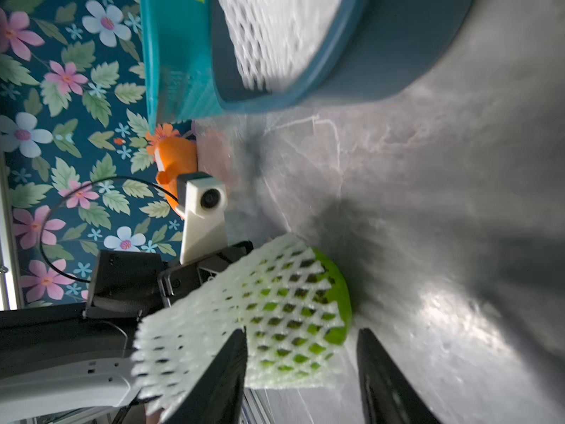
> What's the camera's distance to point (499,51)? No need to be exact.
The camera is 8 cm from point (499,51).
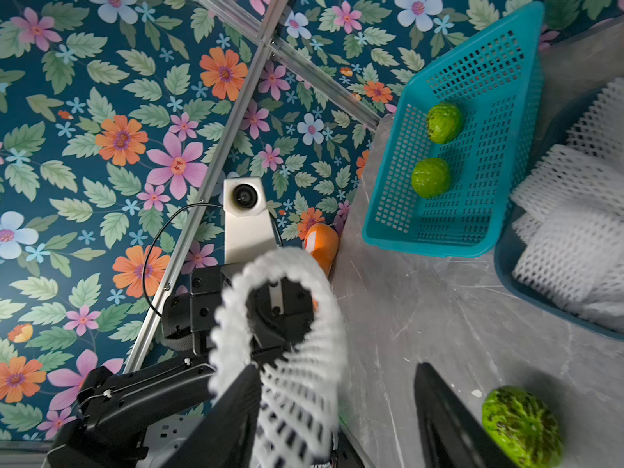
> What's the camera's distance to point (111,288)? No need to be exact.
The camera is 65 cm from point (111,288).
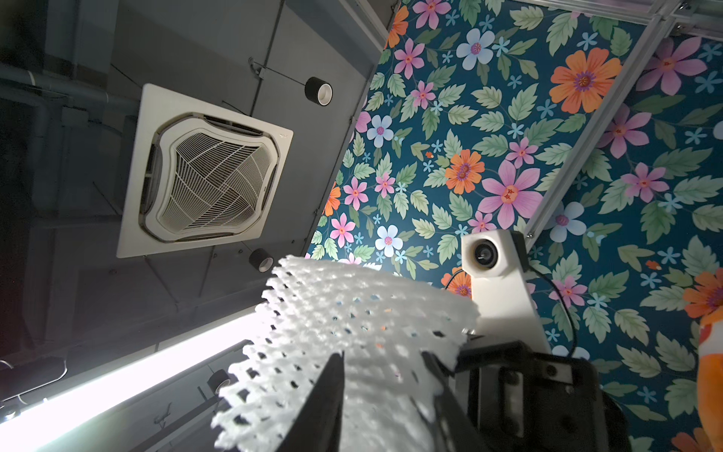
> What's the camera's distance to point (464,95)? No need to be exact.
The camera is 62 cm from point (464,95).
